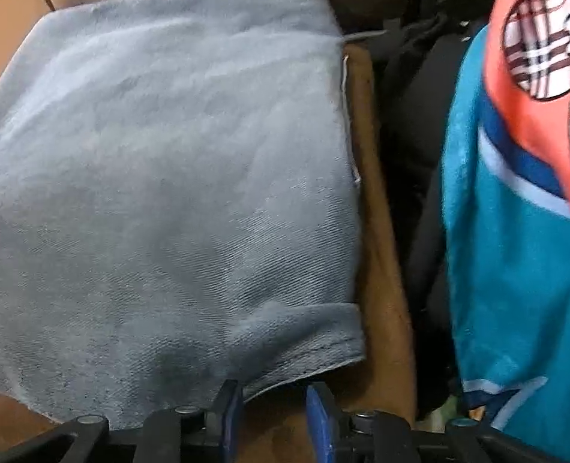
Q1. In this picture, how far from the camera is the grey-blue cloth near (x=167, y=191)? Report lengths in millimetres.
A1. 197 mm.

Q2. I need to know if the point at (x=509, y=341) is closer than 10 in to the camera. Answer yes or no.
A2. Yes.

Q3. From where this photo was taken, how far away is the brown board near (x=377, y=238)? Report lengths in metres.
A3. 0.211 m.

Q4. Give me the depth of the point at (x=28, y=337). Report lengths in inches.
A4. 6.2 in.

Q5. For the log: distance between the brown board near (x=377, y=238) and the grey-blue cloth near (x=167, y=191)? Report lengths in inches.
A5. 3.9 in.

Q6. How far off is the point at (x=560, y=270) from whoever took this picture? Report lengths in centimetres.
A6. 12.8 cm.

